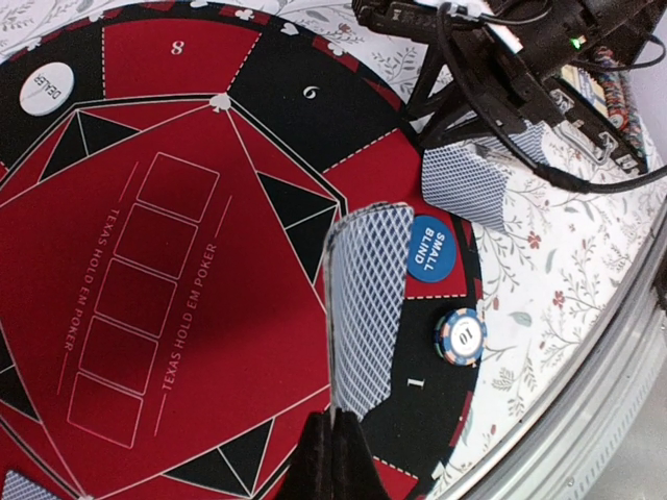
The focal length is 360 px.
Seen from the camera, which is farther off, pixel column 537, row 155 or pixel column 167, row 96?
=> pixel column 537, row 155
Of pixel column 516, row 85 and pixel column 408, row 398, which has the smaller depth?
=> pixel column 516, row 85
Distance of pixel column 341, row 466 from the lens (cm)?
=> 6.6
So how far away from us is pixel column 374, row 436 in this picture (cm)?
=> 21.2
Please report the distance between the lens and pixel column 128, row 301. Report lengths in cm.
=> 18.6
